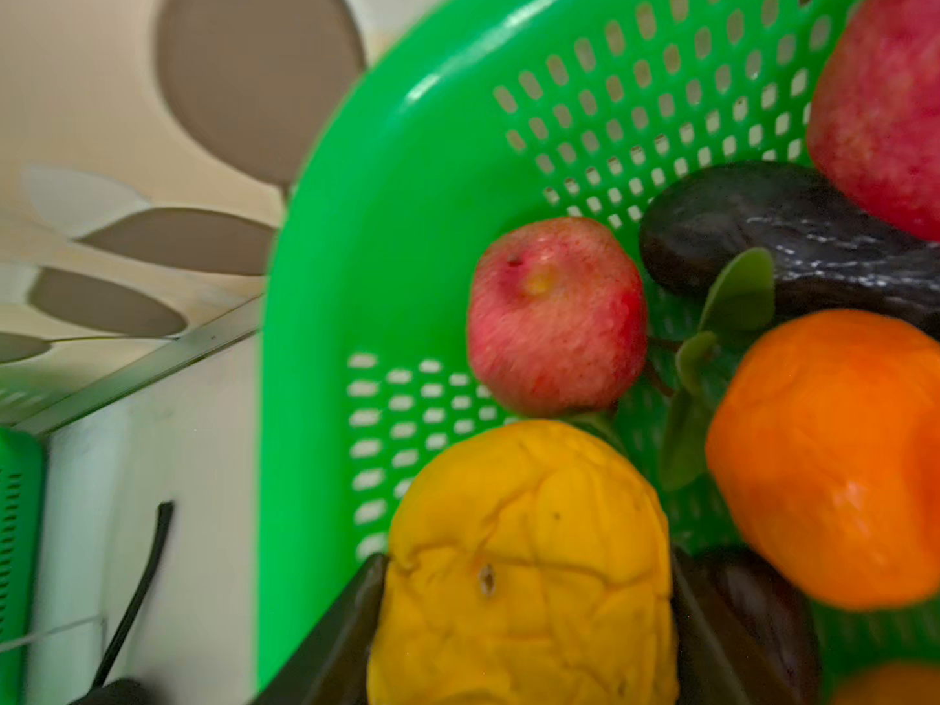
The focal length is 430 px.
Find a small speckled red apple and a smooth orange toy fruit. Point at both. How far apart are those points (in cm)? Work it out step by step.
Small speckled red apple: pixel (557, 315), depth: about 12.1 cm
Smooth orange toy fruit: pixel (841, 454), depth: about 8.9 cm
Difference across the image: about 6.2 cm
Depth difference = 12.1 - 8.9 = 3.2 cm
Distance = sqrt(difference across the image^2 + depth difference^2) = sqrt(6.2^2 + 3.2^2) = 7.0 cm
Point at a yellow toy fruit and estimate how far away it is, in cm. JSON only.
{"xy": [521, 509], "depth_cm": 7.8}
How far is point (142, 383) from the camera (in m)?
0.336
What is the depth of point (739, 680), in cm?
6.3
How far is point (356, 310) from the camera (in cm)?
11.7
